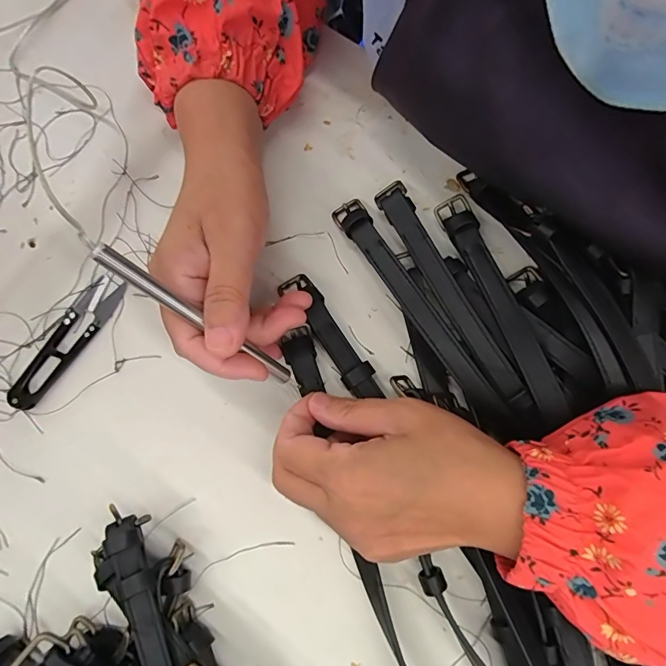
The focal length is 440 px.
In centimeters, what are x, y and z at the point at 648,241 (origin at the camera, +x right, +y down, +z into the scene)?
(15.2, -4.4, 21.3)

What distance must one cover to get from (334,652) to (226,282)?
0.737 ft

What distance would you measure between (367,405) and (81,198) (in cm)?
23.6

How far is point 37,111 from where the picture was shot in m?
0.318

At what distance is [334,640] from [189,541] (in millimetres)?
105

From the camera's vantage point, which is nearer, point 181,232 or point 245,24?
point 181,232

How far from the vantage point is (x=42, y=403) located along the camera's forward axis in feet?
0.928

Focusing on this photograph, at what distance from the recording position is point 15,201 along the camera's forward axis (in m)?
0.305

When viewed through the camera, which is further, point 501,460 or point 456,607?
point 456,607

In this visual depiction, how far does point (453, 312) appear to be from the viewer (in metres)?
0.272

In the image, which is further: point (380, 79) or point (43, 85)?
point (43, 85)

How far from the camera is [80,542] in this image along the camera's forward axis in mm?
273

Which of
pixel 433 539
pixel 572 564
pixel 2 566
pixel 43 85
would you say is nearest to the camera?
pixel 572 564

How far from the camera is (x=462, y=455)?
0.214 meters

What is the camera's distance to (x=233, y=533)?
0.900 feet

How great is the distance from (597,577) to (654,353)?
0.421ft

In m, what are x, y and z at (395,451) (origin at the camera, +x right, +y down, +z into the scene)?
(0.030, 0.057, 0.215)

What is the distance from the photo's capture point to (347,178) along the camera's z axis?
1.015ft

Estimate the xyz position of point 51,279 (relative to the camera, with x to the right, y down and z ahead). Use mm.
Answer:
(-186, -36, 292)

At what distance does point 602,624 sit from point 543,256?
0.185 metres

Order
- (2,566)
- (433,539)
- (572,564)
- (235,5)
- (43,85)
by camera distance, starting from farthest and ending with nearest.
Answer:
(43,85), (2,566), (235,5), (433,539), (572,564)

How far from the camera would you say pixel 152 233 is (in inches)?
11.97

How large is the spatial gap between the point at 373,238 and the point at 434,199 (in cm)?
5.9
